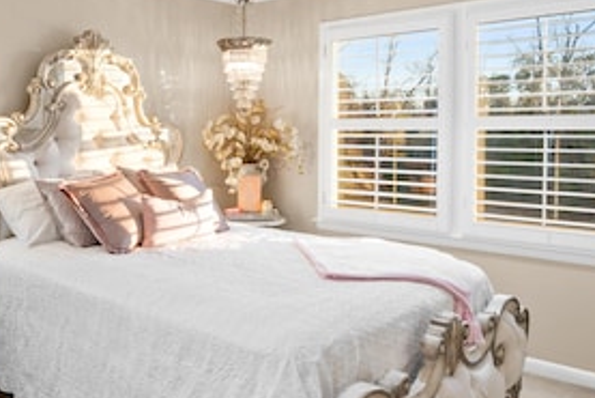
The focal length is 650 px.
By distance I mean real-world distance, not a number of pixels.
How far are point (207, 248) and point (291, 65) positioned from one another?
7.14 ft

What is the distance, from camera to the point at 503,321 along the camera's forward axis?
3019 millimetres

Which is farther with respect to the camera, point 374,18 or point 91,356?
point 374,18

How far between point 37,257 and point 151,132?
4.75ft

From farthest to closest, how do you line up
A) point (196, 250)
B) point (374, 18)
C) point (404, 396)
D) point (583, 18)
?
point (374, 18), point (583, 18), point (196, 250), point (404, 396)

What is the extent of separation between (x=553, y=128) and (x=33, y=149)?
299cm

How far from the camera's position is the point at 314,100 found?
4898 millimetres

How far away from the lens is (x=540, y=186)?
4038 millimetres

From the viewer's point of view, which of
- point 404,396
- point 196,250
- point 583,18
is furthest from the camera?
point 583,18

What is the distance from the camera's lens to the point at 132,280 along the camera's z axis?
267 centimetres

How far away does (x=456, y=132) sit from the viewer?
4287mm

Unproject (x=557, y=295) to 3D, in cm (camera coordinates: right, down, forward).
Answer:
(145, 53, 403)

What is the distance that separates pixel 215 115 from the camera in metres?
5.08

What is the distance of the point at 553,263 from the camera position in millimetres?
4032

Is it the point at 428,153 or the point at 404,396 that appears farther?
the point at 428,153

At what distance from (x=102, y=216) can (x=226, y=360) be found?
132cm

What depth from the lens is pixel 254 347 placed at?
2.10 meters

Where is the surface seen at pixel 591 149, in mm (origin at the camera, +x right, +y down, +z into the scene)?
(1602, -293, 3848)

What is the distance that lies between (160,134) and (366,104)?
4.85 feet

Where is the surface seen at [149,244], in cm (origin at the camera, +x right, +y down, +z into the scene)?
(-76, 22, 325)

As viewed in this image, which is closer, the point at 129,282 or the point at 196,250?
the point at 129,282

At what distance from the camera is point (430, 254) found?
3298 millimetres

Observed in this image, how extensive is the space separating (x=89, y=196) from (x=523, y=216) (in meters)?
2.53
